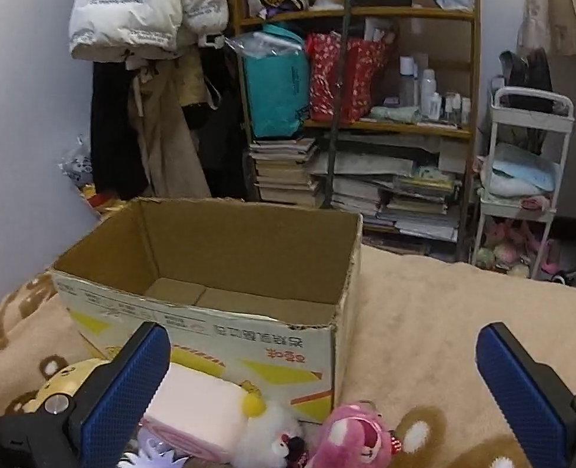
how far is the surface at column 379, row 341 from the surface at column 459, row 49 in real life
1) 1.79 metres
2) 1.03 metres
2
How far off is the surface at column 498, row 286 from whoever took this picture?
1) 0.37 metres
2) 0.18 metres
1
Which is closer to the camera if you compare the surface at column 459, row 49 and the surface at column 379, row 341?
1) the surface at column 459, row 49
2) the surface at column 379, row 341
2
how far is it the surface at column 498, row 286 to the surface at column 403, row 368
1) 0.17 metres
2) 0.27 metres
1
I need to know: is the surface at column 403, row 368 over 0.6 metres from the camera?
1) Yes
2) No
2
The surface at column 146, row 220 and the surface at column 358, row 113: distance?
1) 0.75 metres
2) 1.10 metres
1
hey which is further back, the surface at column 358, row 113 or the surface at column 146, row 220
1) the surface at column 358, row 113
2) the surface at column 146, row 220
1
